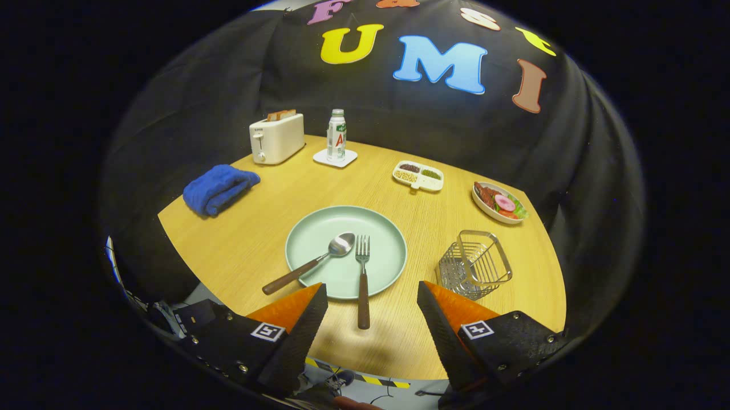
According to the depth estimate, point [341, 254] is 29.0 centimetres from the camera.
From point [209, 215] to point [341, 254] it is 33.7 centimetres.
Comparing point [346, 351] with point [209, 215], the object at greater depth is point [209, 215].
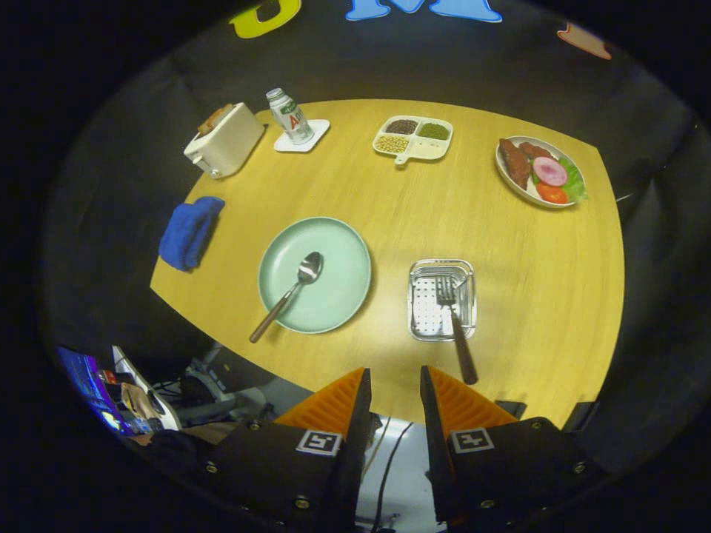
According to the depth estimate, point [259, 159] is 55.5 centimetres from the camera.
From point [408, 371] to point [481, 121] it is 63.5 centimetres.
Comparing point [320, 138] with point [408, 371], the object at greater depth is point [320, 138].
